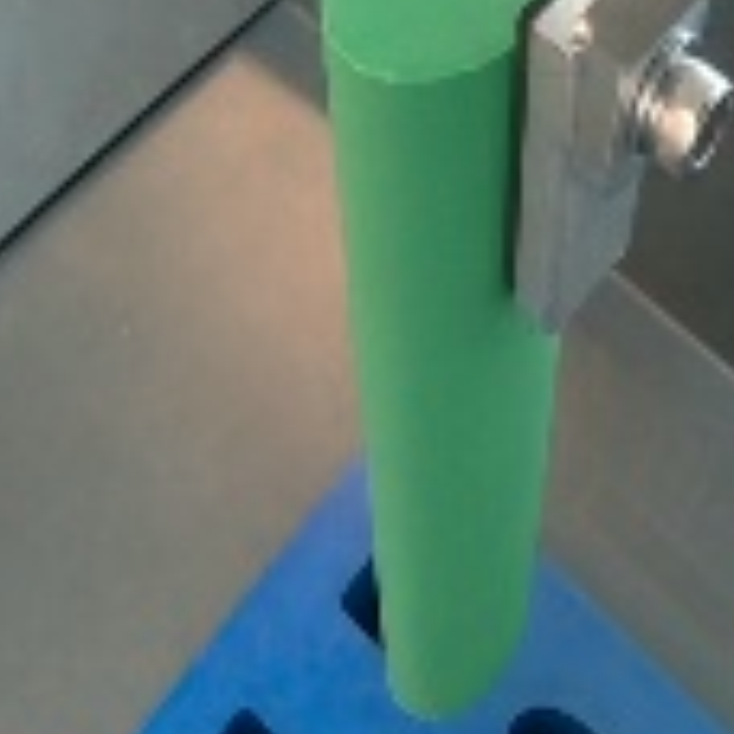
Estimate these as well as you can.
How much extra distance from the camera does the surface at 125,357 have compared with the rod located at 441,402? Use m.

That's about 0.336 meters.

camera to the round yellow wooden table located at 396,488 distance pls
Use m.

I can't tell, because I don't see any round yellow wooden table.

